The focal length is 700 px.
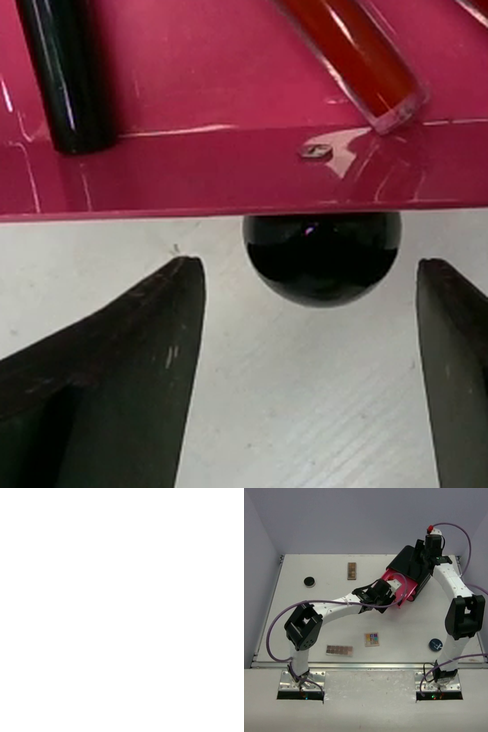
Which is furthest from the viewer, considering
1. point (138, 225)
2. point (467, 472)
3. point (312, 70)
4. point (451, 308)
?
point (138, 225)

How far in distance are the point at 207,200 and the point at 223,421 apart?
0.167 m

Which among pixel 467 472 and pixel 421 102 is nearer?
pixel 467 472

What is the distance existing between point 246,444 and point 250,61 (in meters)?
0.172

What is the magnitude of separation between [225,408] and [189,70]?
161 millimetres

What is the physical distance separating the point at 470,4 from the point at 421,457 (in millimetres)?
179

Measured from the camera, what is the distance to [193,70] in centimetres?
13.6

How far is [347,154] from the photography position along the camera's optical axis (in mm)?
121

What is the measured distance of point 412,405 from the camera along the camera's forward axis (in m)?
0.245

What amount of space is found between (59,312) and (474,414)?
0.725 ft

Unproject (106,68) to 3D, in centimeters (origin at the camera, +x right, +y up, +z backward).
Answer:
(-2.7, 3.5, -14.1)

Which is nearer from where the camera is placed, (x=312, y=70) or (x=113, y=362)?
(x=113, y=362)

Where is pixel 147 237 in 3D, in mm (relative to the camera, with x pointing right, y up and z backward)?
(-35, 3, -263)

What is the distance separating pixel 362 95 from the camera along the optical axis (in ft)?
0.404

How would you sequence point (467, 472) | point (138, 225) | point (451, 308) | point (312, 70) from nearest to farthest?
point (467, 472) < point (451, 308) < point (312, 70) < point (138, 225)

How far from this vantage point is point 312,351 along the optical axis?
0.827 ft

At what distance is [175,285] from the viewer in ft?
0.419

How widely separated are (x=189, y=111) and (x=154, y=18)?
1.9 centimetres

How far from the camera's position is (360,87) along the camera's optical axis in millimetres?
122

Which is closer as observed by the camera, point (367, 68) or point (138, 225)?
point (367, 68)

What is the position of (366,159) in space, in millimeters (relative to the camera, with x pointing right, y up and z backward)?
(21, 15, -118)

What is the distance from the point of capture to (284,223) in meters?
0.119

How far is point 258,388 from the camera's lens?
26.1 cm
